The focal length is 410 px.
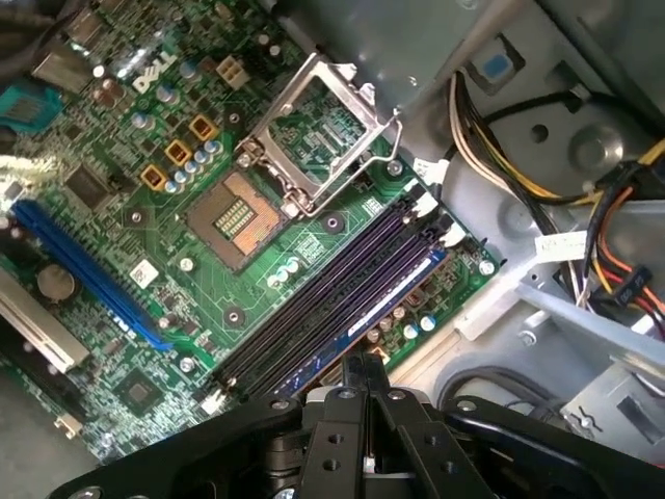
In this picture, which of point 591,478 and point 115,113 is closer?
point 591,478

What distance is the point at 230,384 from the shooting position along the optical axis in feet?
0.732

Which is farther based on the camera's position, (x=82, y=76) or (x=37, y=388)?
(x=37, y=388)

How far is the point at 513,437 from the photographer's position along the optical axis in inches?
3.76

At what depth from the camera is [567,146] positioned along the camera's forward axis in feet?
0.724

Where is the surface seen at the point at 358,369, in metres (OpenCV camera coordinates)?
(0.009, 0.042, 0.148)

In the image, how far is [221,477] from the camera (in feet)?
0.309

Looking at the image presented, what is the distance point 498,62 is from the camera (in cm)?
21.6

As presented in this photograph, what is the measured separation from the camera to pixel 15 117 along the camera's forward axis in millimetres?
199

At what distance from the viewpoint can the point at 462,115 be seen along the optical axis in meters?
0.201

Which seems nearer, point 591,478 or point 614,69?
point 591,478

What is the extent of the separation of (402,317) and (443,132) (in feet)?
0.334

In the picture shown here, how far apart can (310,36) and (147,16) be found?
0.276 ft

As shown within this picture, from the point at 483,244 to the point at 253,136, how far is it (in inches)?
5.37

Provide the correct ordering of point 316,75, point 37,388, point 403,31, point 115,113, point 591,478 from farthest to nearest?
point 37,388
point 115,113
point 316,75
point 403,31
point 591,478

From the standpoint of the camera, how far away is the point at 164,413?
23.4 cm

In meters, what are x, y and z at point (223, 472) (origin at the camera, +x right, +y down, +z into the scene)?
(-0.025, 0.051, 0.095)

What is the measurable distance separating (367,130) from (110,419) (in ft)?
0.705

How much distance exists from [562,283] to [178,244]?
0.688ft

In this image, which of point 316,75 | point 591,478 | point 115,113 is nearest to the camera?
point 591,478

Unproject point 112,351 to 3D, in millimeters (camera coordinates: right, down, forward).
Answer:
(-124, 55, 229)

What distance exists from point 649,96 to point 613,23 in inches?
1.56

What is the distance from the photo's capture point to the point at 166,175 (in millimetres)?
216
